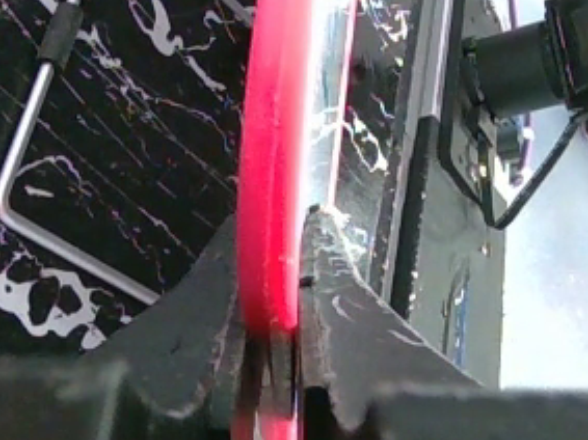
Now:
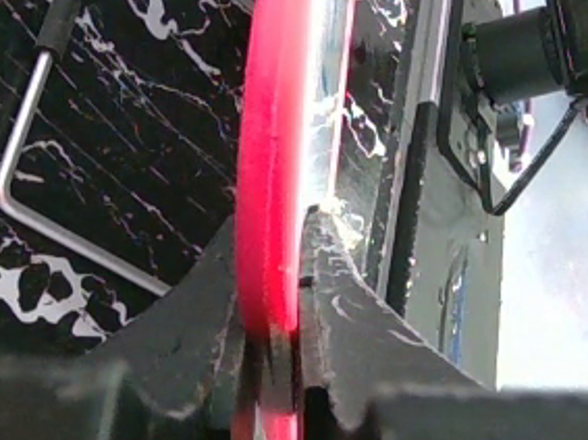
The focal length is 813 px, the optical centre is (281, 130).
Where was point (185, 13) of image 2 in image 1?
[191, 29]
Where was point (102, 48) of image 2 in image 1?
[110, 65]
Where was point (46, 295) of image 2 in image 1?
[56, 309]
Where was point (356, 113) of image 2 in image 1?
[358, 127]
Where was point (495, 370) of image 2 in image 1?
[498, 383]
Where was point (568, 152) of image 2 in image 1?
[568, 166]
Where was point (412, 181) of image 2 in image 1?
[414, 195]
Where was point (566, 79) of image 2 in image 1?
[566, 94]
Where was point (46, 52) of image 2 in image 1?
[48, 63]
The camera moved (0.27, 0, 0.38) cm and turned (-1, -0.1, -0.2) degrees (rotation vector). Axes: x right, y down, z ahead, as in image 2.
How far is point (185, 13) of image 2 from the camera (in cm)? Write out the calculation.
Match in image 1: (191, 29)
Lens distortion: small
With the camera's turn undone = (191, 29) rotated by (1, 0.1, 0.2) degrees = (193, 14)
Shift in x = 193 - 185 = 8 px, too small to triangulate
Depth by eye ≈ 35.4 cm
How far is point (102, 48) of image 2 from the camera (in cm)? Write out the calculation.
Match in image 1: (110, 65)
Lens distortion: small
With the camera's turn undone = (110, 65) rotated by (1, 0.1, 0.2) degrees = (111, 50)
Shift in x = 111 - 102 = 9 px, too small to triangulate
Depth by eye ≈ 30.8 cm
